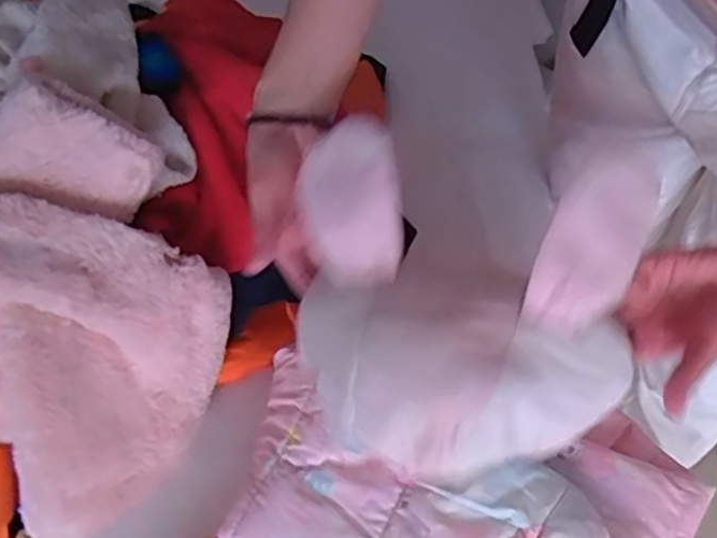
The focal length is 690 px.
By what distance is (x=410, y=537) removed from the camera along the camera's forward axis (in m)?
0.50

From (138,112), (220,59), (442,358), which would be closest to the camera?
(442,358)

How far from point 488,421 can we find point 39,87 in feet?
1.41

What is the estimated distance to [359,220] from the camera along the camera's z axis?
0.43m

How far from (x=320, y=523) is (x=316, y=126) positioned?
291 millimetres

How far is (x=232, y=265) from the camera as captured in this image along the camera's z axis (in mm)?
634

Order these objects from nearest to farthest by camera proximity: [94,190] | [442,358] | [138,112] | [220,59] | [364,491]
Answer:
[442,358] < [364,491] < [94,190] < [138,112] < [220,59]

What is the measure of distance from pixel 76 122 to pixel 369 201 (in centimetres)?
27.5

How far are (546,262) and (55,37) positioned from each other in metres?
0.47

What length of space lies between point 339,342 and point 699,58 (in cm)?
35.9

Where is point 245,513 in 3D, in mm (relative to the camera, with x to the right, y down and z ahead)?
(-86, 186, 532)

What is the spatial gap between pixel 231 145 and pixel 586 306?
15.30 inches

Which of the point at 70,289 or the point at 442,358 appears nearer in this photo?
the point at 442,358

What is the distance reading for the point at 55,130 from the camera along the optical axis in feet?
1.84

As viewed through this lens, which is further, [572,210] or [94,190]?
[94,190]

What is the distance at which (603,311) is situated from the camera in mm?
412

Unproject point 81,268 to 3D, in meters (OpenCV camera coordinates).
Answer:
(-0.213, 0.000, 0.546)

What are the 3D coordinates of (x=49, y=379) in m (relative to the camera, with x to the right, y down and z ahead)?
(-0.234, 0.084, 0.541)

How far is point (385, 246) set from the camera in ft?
1.42

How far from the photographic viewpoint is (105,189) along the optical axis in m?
0.57

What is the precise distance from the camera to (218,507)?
63.8 centimetres

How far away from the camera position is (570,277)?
406mm

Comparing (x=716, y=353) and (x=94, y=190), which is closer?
(x=716, y=353)
